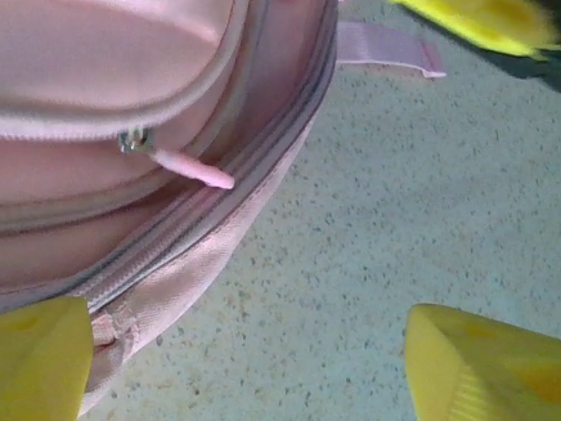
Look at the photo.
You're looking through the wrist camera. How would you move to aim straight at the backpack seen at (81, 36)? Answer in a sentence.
Move 1.7 in to the left and 1.6 in up to align with the backpack seen at (81, 36).

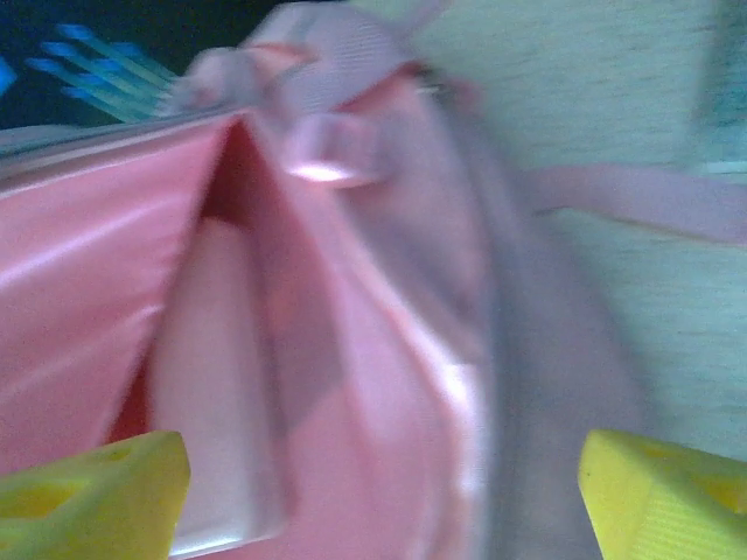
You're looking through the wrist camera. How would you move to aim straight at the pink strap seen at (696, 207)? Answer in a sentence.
Move 5.9 in to the right and 0.4 in up to align with the pink strap seen at (696, 207).

